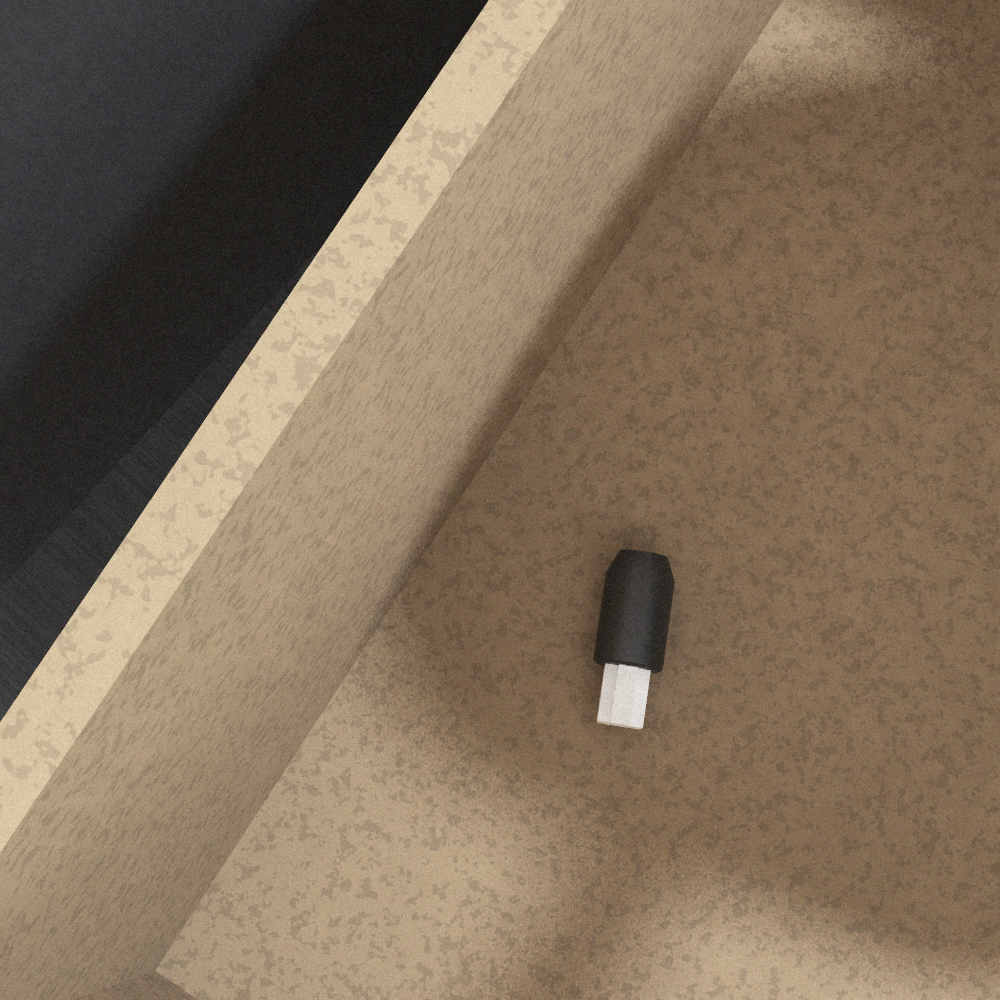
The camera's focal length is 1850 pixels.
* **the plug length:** 4.5 cm.
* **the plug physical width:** 1.7 cm.
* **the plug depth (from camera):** 46.6 cm.
